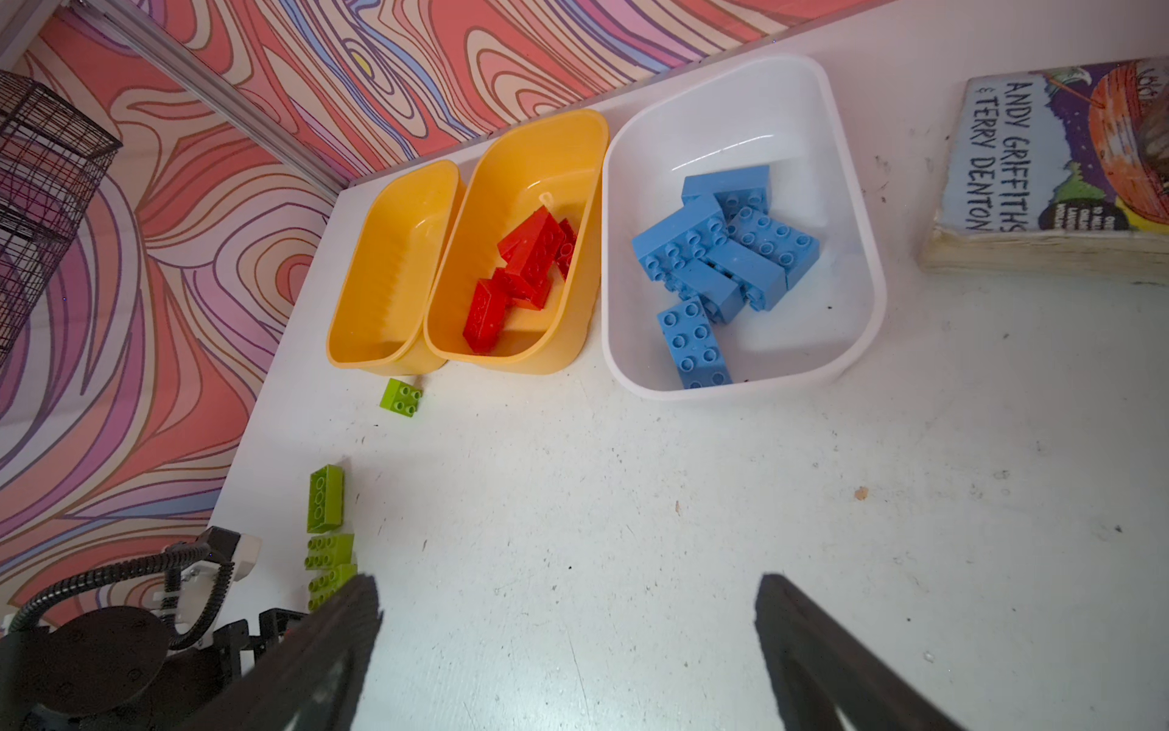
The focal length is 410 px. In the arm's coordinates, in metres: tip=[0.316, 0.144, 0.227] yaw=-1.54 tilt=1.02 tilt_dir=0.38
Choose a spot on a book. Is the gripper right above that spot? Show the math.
Book: pixel (1012, 184)
Spot straight below the gripper: (719, 584)
Offset right in the picture: about 0.202 m
Offset up in the picture: about 0.191 m
Picture right, in the arm's axes = (cos(yaw), sin(yaw)) = (cos(-1.54), sin(-1.54)) = (0.031, -1.000)
Picture up, in the arm's axes = (-sin(yaw), cos(yaw)) = (1.000, 0.031)
Move = offset right * picture right + offset up * picture up = 0.202 * (0.031, -1.000) + 0.191 * (1.000, 0.031) = (0.197, -0.196) m
Target = tip + move = (0.316, 0.144) + (0.197, -0.196) = (0.513, -0.052) m
Distance to move = sqrt(0.197^2 + (-0.196)^2) = 0.278 m
Lined up (within 0.02 m)? 0.278 >= 0.02, so no
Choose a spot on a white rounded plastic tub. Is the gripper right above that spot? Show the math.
White rounded plastic tub: pixel (761, 115)
Spot straight below the gripper: (719, 584)
Offset right in the picture: about 0.097 m
Offset up in the picture: about 0.322 m
Picture right, in the arm's axes = (cos(yaw), sin(yaw)) = (cos(-1.54), sin(-1.54)) = (0.031, -1.000)
Picture up, in the arm's axes = (-sin(yaw), cos(yaw)) = (1.000, 0.031)
Move = offset right * picture right + offset up * picture up = 0.097 * (0.031, -1.000) + 0.322 * (1.000, 0.031) = (0.325, -0.087) m
Target = tip + move = (0.316, 0.144) + (0.325, -0.087) = (0.641, 0.057) m
Distance to move = sqrt(0.325^2 + (-0.087)^2) = 0.336 m
Lined up (within 0.02 m)? 0.336 >= 0.02, so no
